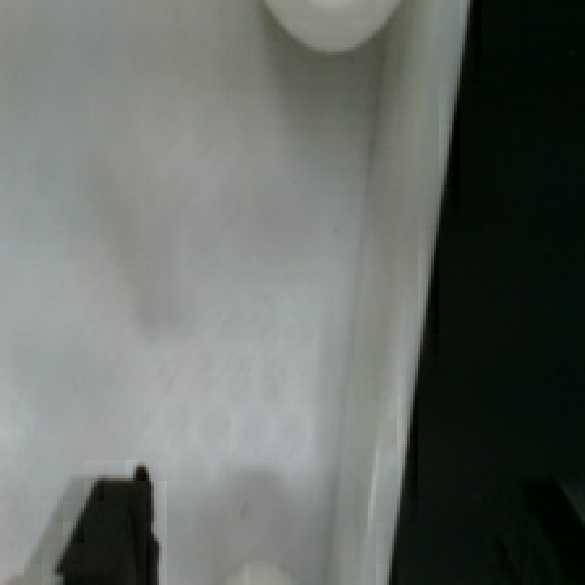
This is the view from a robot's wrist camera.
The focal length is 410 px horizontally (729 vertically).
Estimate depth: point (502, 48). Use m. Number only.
0.102
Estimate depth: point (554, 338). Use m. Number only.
0.121
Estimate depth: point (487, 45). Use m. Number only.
0.102
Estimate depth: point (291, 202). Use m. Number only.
0.104
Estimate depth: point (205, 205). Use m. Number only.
0.102
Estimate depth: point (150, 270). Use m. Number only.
0.104
